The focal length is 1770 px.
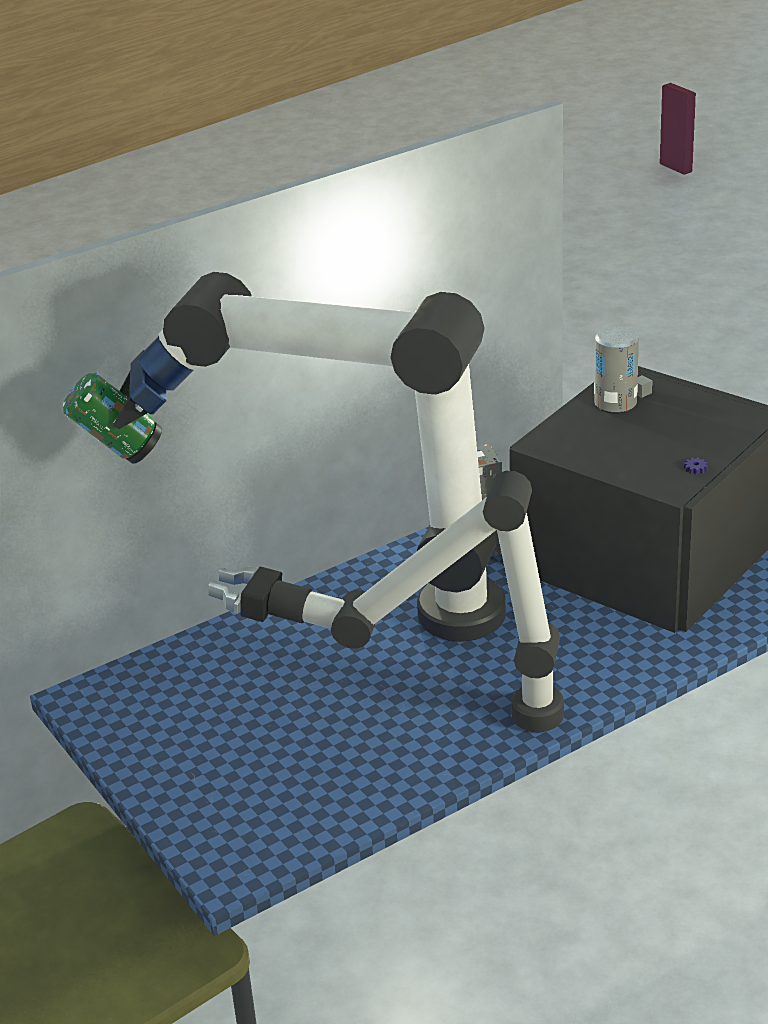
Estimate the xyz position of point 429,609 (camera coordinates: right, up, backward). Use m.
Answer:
(0.069, -0.147, -2.669)

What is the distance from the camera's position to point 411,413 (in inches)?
128.04

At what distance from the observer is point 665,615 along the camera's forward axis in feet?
8.661

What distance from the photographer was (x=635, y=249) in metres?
5.227

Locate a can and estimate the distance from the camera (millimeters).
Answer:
(616, 369), 2704 millimeters

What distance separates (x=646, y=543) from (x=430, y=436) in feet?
1.203

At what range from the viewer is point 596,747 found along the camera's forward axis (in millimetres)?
3409

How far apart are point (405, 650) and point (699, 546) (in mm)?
461

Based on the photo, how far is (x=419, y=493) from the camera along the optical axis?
11.007 ft

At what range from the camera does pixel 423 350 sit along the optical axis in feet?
7.883

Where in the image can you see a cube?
[644,386]

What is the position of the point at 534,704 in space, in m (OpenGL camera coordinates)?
(0.210, -0.268, -2.463)

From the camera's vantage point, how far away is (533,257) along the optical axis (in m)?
3.251

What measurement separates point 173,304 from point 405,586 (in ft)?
2.445

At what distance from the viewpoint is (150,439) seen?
8.865ft

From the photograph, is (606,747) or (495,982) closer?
(495,982)

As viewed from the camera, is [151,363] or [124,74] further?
[124,74]

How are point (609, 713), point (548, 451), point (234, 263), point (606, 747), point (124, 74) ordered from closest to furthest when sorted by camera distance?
point (609, 713) → point (548, 451) → point (234, 263) → point (606, 747) → point (124, 74)

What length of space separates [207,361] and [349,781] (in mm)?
664
